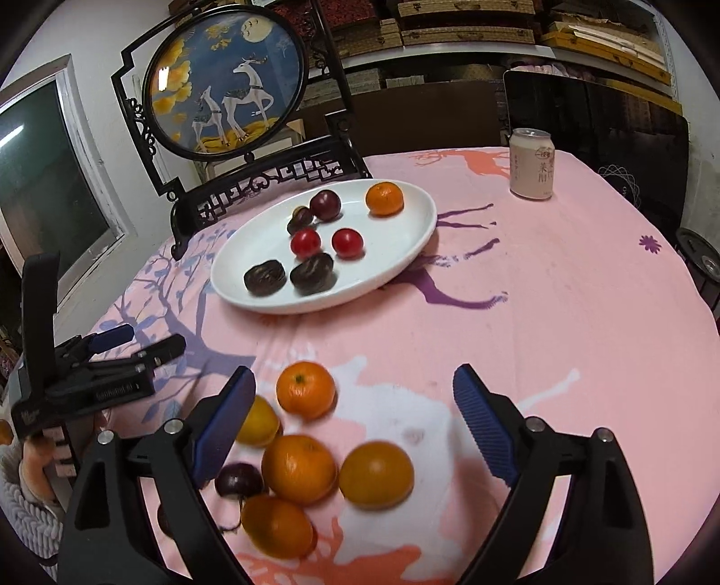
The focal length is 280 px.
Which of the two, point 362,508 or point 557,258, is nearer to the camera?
point 362,508

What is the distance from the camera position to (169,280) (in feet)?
1.260

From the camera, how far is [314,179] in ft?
1.569

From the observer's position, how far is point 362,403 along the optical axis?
6.63 inches

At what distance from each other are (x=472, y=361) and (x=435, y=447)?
63 millimetres

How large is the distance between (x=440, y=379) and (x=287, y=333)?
5.10 inches

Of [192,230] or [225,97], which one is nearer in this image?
[225,97]

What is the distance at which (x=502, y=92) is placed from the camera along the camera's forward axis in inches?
28.48

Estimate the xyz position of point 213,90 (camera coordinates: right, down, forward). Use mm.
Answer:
(-245, -348, 332)

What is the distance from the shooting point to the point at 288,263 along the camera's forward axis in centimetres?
30.1

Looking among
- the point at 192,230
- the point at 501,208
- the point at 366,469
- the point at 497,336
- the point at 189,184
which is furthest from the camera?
the point at 189,184

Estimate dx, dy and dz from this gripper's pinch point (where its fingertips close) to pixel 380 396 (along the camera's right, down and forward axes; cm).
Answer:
(1.5, 3.0, 4.0)

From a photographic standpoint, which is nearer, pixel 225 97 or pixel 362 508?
pixel 362 508

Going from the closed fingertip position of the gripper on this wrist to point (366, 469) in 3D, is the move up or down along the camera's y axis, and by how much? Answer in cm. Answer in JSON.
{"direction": "down", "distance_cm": 4.4}

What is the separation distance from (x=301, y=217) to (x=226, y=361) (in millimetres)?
196

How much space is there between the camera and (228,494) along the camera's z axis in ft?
0.387

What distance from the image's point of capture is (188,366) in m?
0.226

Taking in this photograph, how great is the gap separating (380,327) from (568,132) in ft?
8.350

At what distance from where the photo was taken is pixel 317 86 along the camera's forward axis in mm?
965

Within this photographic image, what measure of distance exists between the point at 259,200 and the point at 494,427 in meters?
0.549

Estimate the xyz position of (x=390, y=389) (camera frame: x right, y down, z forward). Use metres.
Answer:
(0.023, 0.062, 0.172)

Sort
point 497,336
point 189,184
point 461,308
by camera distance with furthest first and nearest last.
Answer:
point 189,184 → point 461,308 → point 497,336

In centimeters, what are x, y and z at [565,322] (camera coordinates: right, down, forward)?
(15.7, 2.1, 16.3)

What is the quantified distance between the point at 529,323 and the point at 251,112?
49.7 cm

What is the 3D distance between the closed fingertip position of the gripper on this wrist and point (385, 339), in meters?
0.075

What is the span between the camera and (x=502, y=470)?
64mm

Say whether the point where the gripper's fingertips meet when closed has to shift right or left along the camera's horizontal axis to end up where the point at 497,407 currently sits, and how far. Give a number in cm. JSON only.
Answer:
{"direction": "right", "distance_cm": 4.7}
